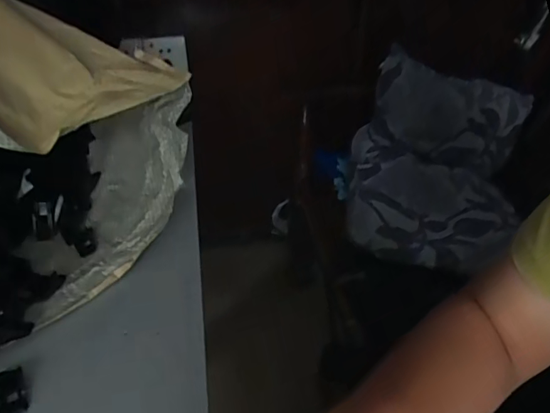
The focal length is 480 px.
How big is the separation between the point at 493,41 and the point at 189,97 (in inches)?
41.45

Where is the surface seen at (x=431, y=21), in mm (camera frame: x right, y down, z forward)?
(364, -429, 1124)

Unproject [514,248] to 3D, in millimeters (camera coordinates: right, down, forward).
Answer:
(159, 28, 322)

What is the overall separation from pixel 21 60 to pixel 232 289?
912mm

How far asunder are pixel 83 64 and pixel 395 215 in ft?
1.750

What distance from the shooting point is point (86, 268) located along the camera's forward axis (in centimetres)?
45.8

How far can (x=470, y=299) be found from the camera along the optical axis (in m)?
0.350

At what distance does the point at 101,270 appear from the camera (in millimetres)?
452

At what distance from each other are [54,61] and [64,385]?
27.7cm

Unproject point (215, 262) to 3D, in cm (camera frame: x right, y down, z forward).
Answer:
(-15.0, 14.0, 122.1)

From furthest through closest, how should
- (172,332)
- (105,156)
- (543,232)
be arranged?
(105,156) > (172,332) > (543,232)

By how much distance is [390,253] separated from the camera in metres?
0.776

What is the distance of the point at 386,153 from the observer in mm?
973

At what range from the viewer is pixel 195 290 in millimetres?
432

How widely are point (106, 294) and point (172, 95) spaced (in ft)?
0.622

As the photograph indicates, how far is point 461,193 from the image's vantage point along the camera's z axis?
0.879 m

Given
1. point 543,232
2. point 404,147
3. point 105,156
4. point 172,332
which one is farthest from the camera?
point 404,147

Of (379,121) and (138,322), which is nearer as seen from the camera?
(138,322)

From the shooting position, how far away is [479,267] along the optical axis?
2.554 feet

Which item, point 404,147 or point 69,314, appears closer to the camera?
point 69,314

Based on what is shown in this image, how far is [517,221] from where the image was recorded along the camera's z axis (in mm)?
861

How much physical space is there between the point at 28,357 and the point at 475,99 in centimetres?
93.0

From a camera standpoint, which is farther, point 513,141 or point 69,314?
point 513,141
